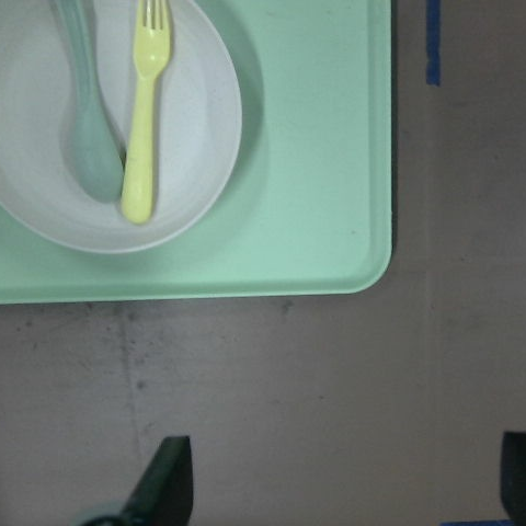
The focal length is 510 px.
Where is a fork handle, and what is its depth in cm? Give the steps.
Position in the image: (139, 180)
Opposite edges: (134, 222), (152, 79)
Span in the image = √((152 - 134)² + (222 - 79)²) = 144 px
Real span ≈ 10.3 cm
Distance = focal length × real span / span in the image = 510 × 10.3 / 144 = 36.5 cm
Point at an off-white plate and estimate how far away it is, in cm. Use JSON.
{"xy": [14, 99], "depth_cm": 36.2}
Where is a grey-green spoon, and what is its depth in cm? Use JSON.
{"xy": [98, 164], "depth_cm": 36.9}
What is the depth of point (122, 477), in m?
0.433
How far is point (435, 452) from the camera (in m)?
0.432
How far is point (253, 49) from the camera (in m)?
0.362
